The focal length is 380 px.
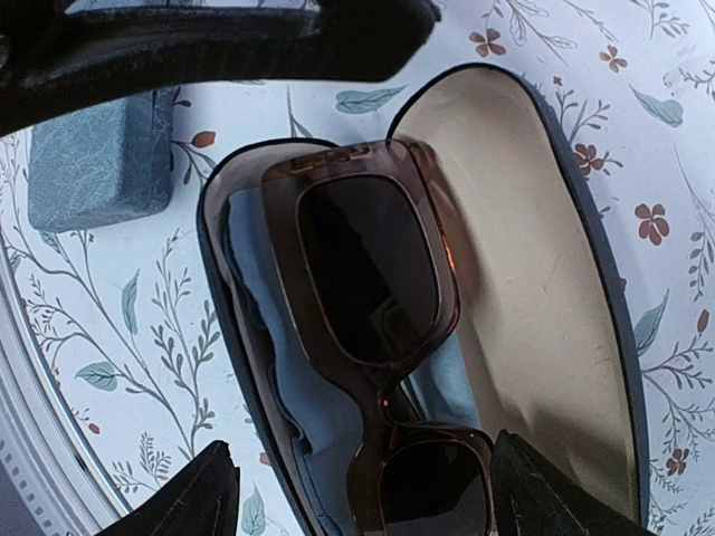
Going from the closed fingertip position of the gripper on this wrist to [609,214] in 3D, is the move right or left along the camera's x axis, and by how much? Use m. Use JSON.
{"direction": "right", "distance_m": 0.089}

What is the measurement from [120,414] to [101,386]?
1.7cm

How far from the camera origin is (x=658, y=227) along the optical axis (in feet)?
0.371

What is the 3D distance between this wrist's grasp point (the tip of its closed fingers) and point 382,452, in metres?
0.005

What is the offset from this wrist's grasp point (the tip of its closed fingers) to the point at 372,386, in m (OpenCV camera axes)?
(0.002, -0.021, 0.001)

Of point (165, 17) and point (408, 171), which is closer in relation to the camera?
point (165, 17)

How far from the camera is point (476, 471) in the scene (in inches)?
3.74

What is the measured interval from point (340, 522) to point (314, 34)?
0.373ft

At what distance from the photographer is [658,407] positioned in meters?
0.112

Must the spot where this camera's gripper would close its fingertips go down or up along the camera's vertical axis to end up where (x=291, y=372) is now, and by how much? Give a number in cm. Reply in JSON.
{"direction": "up", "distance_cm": 2.6}

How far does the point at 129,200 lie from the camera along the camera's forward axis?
117mm

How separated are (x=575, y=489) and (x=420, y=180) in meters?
0.087

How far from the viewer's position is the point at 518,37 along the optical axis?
12.2 centimetres

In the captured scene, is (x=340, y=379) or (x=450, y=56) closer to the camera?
(x=340, y=379)

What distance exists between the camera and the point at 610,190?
117mm

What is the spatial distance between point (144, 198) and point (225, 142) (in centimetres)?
3.9

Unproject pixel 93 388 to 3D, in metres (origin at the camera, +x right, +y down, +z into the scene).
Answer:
(-0.133, 0.061, 0.152)

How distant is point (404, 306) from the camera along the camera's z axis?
3.83 inches

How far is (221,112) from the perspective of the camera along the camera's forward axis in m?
0.140

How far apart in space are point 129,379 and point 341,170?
5.32 inches

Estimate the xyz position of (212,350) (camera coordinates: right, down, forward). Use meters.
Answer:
(-0.058, 0.033, 0.140)

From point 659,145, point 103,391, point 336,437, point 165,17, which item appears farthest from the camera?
point 103,391

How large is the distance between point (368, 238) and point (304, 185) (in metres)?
0.022

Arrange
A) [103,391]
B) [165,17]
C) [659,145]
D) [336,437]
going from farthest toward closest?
1. [103,391]
2. [659,145]
3. [336,437]
4. [165,17]

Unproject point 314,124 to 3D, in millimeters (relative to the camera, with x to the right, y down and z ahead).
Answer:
(-17, -52, 134)

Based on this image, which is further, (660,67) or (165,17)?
(660,67)

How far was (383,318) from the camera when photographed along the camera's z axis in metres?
0.096
